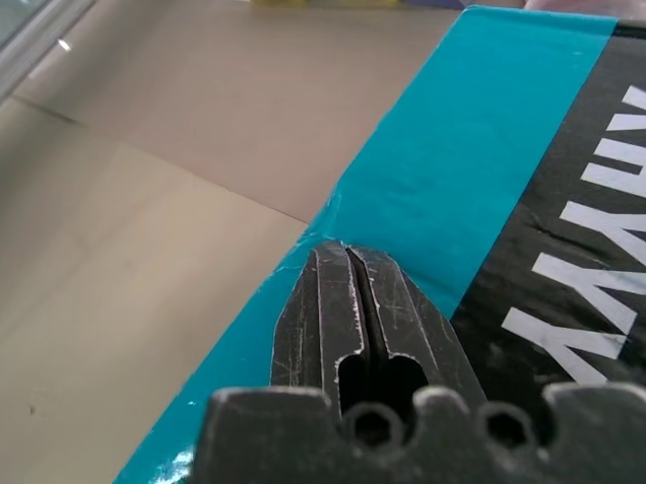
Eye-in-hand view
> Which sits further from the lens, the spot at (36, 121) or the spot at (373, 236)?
The spot at (36, 121).
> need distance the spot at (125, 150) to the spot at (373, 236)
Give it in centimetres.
About 23.3 cm.
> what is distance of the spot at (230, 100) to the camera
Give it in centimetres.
About 28.0 cm.
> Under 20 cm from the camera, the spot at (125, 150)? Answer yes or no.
No.
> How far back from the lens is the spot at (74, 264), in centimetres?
About 23.6 cm.
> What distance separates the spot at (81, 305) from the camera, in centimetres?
About 21.9 cm.
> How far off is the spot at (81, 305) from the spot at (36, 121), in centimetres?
About 19.9 cm.
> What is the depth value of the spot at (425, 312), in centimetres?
About 7.0 cm.
